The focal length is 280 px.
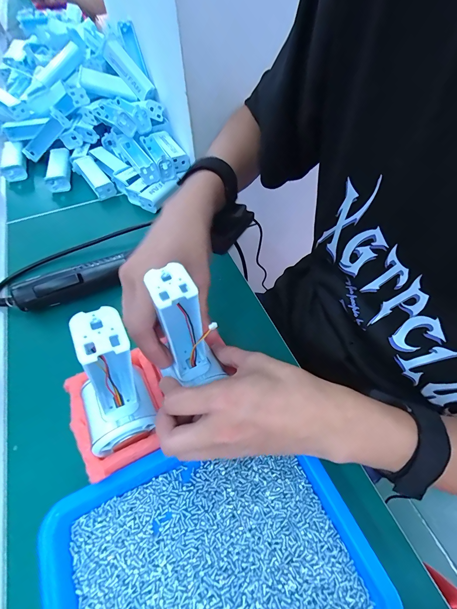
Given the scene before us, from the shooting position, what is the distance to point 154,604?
8.07 inches

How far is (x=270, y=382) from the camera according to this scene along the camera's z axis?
0.20m

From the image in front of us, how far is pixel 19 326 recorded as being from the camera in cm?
34.3

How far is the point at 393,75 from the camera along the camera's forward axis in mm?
188

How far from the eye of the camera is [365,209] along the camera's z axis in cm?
26.2

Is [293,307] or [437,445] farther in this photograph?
[293,307]

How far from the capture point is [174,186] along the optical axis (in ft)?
1.54

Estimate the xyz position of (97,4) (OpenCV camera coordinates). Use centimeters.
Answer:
(-79.1, -181.3, 172.2)

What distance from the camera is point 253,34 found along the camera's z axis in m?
0.47

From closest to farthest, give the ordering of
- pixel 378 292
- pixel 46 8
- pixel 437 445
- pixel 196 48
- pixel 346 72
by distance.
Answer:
pixel 437 445 < pixel 346 72 < pixel 378 292 < pixel 196 48 < pixel 46 8

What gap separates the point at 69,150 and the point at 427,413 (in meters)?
0.69

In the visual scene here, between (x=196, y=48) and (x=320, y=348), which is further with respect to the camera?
(x=196, y=48)

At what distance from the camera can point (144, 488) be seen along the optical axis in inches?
9.65

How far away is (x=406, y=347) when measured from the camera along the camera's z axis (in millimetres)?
268

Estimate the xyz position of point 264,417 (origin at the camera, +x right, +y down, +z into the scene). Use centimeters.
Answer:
(2.4, 7.5, 19.0)

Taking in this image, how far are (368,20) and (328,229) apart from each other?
0.17 metres

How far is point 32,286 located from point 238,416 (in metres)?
0.30

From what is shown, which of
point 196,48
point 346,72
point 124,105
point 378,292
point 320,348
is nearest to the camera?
point 346,72

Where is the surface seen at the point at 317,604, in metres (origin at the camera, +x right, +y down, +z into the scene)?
(0.062, 0.210, 0.200)

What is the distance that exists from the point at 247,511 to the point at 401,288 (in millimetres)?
236

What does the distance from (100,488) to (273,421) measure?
156mm

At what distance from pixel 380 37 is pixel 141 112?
1.385ft

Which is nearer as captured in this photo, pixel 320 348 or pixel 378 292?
pixel 378 292
